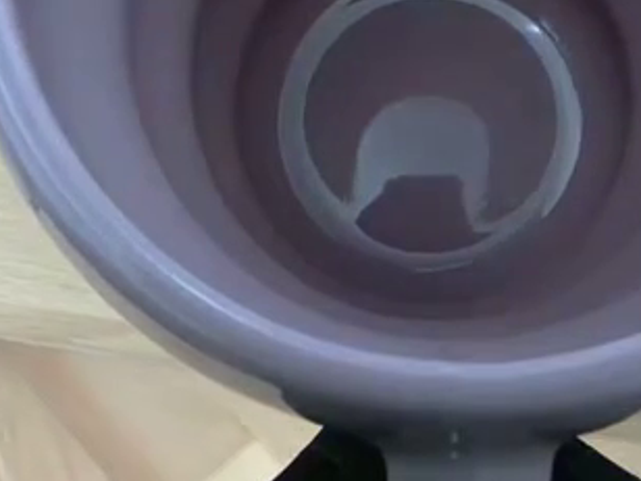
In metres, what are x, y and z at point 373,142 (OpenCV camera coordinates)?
(0.011, -0.020, 0.140)

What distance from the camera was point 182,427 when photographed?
0.214 meters

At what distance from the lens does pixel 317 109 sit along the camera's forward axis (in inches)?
5.50

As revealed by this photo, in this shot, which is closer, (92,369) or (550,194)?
(550,194)

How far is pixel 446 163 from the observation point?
0.138 meters

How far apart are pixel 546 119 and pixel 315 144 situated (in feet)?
0.155

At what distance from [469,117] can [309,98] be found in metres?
0.033

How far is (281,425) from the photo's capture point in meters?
0.209

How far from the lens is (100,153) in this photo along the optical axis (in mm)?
68

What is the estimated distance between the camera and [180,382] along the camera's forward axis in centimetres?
21.4

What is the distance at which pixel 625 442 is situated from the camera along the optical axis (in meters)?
0.192

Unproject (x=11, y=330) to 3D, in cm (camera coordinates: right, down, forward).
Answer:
(-7.6, 2.2, 17.2)

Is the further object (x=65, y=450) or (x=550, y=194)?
(x=65, y=450)

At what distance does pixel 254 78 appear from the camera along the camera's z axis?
13.4 centimetres

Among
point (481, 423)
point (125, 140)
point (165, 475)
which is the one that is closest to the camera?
point (481, 423)

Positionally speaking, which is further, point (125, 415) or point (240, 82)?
point (125, 415)

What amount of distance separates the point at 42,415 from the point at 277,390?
18.7 centimetres

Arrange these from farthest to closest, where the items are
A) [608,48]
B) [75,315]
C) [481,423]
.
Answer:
[75,315] → [608,48] → [481,423]

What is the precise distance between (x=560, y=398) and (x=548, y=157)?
0.089 metres

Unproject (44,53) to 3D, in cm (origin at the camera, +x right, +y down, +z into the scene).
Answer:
(-2.7, -1.8, 6.8)

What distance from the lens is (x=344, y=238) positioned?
13.8 centimetres
